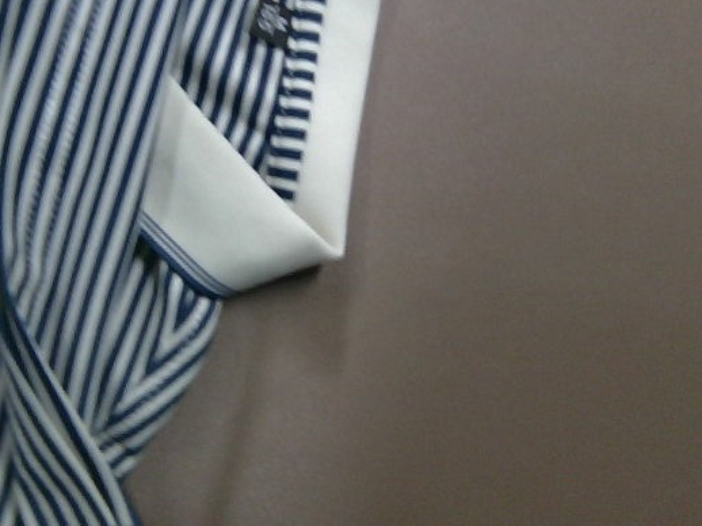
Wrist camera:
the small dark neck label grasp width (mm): 12
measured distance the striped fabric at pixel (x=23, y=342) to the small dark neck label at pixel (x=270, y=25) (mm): 123
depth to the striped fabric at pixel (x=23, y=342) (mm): 178
